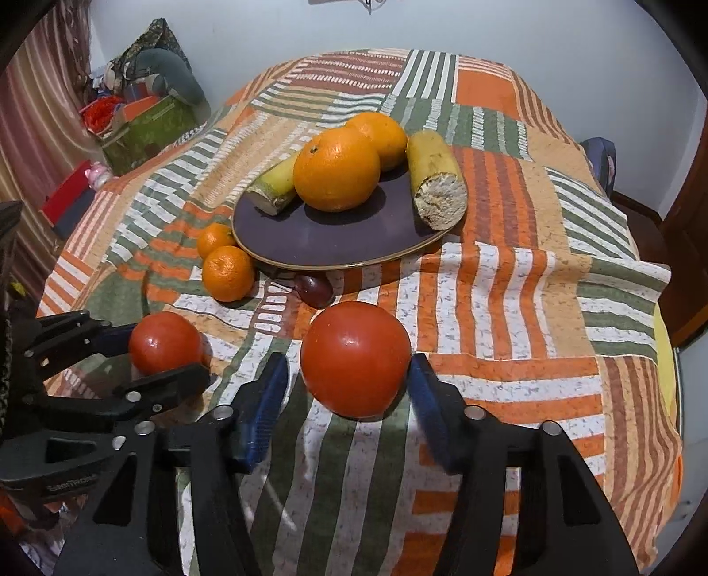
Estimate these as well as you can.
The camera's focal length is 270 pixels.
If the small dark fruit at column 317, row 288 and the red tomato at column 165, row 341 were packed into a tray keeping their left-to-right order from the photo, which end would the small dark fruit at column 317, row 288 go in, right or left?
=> right
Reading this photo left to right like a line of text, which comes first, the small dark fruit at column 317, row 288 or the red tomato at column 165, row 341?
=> the red tomato
